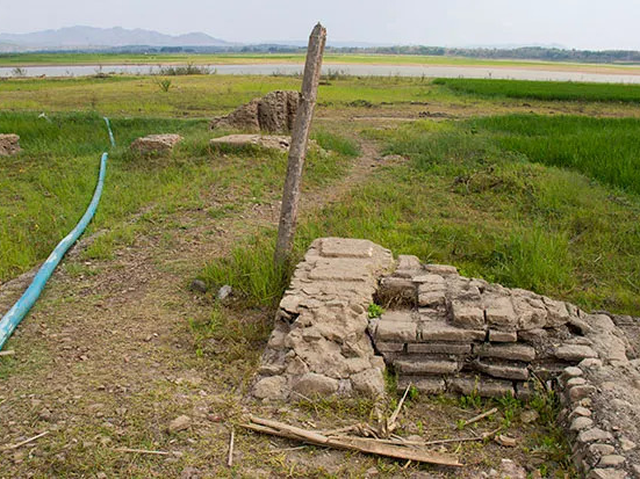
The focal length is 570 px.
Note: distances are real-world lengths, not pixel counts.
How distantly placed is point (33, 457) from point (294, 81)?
25.7 metres

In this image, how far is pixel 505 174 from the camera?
7.07 metres

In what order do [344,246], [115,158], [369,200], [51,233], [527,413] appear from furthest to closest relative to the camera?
[115,158], [369,200], [51,233], [344,246], [527,413]

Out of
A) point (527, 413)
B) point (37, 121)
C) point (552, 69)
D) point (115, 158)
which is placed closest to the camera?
point (527, 413)

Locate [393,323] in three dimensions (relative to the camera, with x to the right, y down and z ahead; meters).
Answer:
(0.42, 0.48, 3.29)

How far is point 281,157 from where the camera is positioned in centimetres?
819

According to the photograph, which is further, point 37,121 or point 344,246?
point 37,121

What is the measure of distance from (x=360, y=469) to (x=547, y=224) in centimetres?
406

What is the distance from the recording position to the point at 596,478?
2.23 meters

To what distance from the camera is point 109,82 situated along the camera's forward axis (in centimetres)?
2497

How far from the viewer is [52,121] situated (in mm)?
11617

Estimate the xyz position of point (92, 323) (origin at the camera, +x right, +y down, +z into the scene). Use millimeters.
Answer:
(-1485, 546, 3757)

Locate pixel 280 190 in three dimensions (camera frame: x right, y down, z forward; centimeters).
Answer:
(-48, -60, 701)

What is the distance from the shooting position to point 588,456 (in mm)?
2402

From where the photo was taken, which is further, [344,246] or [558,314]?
[344,246]

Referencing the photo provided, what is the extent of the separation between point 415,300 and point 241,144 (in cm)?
528

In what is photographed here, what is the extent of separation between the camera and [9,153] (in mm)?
8949

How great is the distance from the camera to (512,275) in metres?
4.39

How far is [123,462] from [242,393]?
70cm

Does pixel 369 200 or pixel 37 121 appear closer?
pixel 369 200

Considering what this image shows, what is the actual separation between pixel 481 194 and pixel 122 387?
16.4 ft

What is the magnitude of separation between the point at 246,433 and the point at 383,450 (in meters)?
0.63

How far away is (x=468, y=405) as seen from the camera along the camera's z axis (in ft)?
9.90
